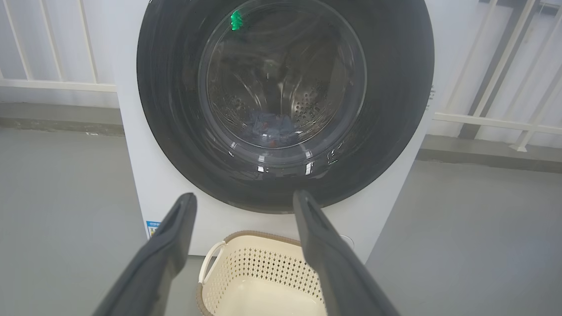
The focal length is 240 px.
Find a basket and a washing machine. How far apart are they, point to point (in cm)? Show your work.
Basket: pixel (259, 295), depth ≈ 57.5 cm
Washing machine: pixel (282, 75), depth ≈ 46.1 cm
Difference across the image ≈ 48.9 cm
Depth difference = 57.5 − 46.1 = 11.4 cm
Total distance = √(difference across the image² + depth difference²) = √(48.9² + 11.4²) = 50.2 cm
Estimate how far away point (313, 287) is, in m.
0.554
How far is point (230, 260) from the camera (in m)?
0.567
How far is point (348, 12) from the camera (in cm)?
35.9
